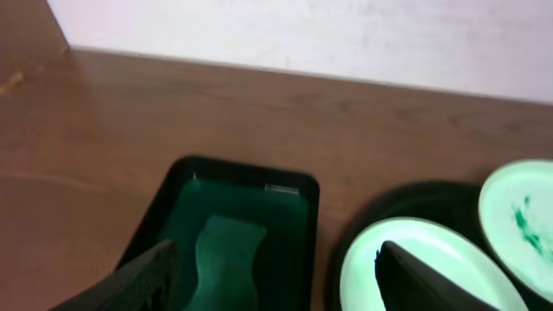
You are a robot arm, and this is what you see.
How would you describe where the sponge seen at (226, 258) is, relative to the fingers, on all three gripper axes? A rough figure will do. Use a full sentence.
The fingertips will meet the sponge seen at (226, 258) after a gripper-frame move of 55 millimeters to the left, 154 millimeters down and 146 millimeters forward.
